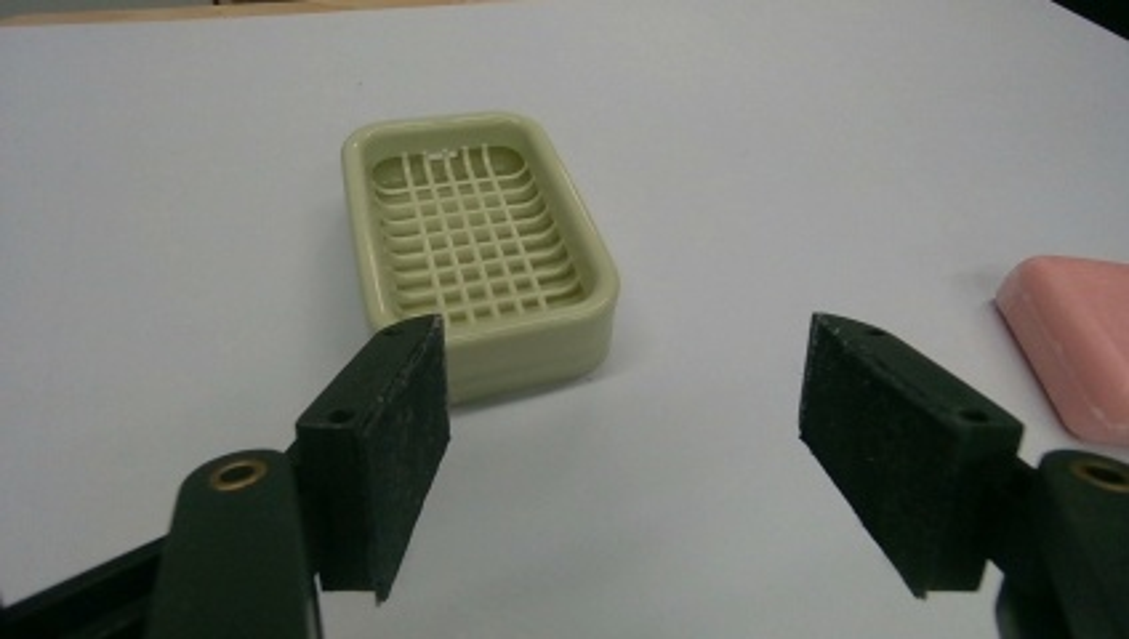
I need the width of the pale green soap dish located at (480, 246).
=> ~0.084 m
